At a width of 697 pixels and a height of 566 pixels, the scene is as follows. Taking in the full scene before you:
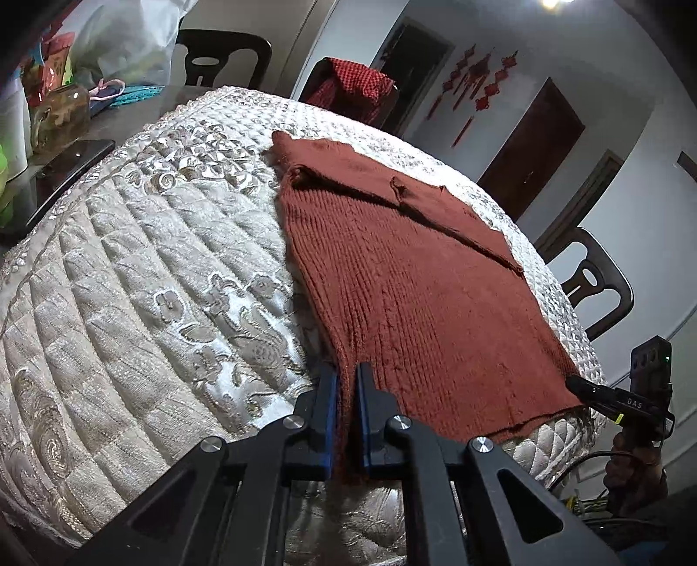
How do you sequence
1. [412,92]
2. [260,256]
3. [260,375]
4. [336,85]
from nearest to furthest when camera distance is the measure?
[260,375]
[260,256]
[336,85]
[412,92]

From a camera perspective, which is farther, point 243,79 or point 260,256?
point 243,79

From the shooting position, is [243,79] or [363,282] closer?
[363,282]

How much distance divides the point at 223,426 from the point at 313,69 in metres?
1.29

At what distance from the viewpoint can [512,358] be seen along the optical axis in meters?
0.19

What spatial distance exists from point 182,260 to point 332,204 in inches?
5.27

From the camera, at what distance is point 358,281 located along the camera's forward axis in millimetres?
170

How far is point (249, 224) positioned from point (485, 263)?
0.26 metres

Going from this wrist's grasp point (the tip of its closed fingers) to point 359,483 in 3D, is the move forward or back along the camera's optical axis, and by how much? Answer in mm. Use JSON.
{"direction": "back", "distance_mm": 32}

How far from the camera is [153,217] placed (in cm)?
14.5

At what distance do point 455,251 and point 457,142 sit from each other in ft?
9.19

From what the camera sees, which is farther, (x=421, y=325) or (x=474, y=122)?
(x=474, y=122)

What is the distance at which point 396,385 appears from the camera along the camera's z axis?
13.3 centimetres

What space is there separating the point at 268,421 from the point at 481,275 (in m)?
0.25

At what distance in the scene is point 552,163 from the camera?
2.03 metres

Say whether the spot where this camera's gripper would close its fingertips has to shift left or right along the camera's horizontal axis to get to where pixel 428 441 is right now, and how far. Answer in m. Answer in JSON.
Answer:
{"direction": "right", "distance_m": 0.025}

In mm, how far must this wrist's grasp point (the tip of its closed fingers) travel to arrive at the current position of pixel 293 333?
33

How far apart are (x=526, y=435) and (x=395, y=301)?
14.7 cm

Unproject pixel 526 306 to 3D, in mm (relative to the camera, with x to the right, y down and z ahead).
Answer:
(216, 9, 268)

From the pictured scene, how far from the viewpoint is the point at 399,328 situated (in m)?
0.16

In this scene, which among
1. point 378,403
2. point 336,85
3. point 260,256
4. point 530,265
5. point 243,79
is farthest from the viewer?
point 336,85

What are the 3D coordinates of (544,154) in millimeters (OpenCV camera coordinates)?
(2174, -1578, 1994)

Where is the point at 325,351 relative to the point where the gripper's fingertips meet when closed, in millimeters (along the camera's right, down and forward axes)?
(-10, -7, 9)

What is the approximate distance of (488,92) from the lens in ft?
5.95

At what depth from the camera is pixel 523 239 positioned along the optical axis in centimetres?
55.9

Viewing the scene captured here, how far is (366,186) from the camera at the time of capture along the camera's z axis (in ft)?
0.85

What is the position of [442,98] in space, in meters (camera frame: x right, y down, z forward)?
(1.221, -2.499, 2.481)
